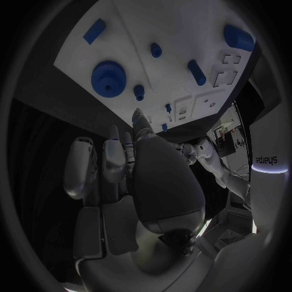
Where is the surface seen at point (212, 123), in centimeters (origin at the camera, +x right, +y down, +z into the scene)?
(42.9, -11.2, 40.2)

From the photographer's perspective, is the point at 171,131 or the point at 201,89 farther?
the point at 171,131

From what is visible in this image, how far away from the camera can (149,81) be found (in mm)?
145

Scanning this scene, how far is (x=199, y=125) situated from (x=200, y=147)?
10.0 centimetres

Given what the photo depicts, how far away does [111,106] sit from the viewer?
0.182m

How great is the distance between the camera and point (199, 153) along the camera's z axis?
0.403 m

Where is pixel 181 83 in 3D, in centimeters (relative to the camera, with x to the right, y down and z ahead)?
(8.7, -11.5, 15.5)

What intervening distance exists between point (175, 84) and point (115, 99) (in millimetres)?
131

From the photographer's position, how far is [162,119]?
0.287m

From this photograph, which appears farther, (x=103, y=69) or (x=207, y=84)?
(x=207, y=84)

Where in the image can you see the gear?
[108,78]

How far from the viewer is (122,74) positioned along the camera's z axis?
11.1 centimetres

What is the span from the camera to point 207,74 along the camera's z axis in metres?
0.127

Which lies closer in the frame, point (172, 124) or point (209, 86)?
point (209, 86)

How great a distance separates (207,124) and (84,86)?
56.7cm

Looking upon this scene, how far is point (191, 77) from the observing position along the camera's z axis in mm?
125

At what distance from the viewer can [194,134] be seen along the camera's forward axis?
52.3 centimetres

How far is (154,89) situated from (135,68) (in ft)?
0.174
